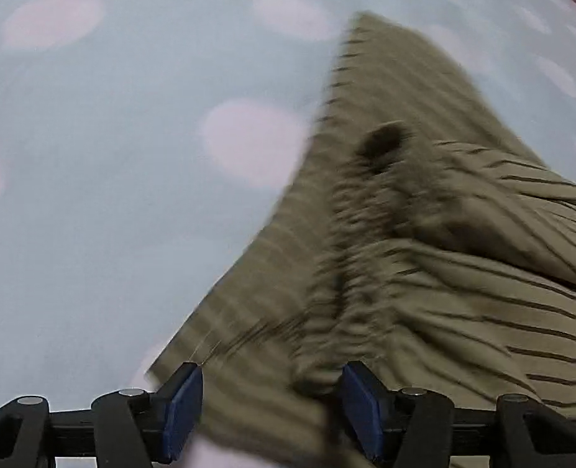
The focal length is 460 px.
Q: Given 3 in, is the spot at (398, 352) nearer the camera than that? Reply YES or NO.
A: NO
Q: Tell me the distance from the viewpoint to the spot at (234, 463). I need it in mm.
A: 167 mm
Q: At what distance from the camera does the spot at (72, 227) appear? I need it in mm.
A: 201 mm
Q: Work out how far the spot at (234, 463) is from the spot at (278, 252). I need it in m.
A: 0.094 m
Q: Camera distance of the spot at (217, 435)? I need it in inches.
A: 6.6 in
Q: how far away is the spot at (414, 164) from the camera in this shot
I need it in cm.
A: 20.6 cm
